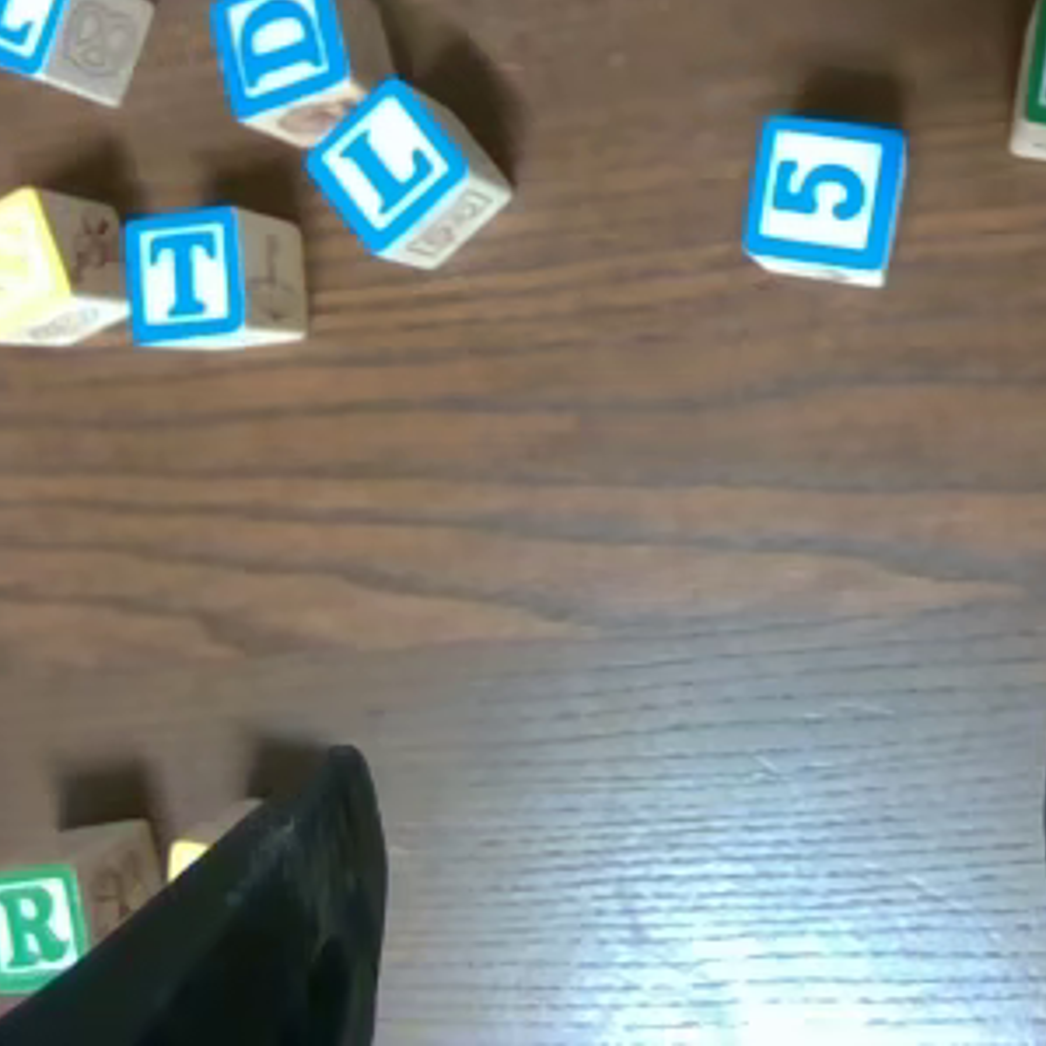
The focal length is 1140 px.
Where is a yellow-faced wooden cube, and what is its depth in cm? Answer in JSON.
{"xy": [36, 257], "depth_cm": 27.7}
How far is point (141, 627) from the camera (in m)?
0.30
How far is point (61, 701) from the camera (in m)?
0.31
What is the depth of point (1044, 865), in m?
0.26
